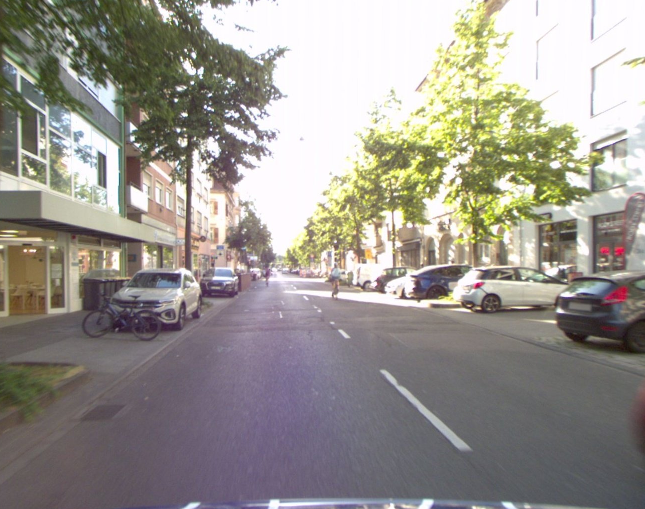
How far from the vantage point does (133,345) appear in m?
9.35

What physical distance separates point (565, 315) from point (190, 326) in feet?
30.3

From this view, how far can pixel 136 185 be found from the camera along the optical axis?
71.1 ft

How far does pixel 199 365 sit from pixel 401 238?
35.2 meters

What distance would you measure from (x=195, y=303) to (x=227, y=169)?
21.1 ft

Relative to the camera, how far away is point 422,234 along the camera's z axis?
4022cm

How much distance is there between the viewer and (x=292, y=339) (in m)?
10.5

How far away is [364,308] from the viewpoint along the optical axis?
1819 cm

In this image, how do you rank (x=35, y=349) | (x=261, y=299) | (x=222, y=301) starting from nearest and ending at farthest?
(x=35, y=349) < (x=222, y=301) < (x=261, y=299)

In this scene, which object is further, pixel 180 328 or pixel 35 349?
pixel 180 328

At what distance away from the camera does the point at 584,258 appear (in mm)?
19752

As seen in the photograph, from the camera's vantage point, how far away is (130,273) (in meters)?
21.6

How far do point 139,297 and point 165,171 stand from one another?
1779cm

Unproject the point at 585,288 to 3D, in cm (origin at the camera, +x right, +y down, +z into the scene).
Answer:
(497, 69, 935)

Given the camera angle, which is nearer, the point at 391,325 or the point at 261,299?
the point at 391,325

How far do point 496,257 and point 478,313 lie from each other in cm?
1200

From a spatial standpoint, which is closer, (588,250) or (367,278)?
(588,250)

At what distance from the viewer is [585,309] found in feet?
29.2

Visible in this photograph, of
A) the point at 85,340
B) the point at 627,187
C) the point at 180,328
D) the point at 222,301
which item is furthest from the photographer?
the point at 222,301

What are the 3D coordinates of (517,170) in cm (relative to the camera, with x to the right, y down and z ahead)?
(622, -269, 1580)

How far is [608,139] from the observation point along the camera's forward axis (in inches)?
735

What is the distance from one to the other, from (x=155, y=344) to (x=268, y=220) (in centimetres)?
5743

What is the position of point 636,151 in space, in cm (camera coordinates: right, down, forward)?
(1067, -351, 1719)
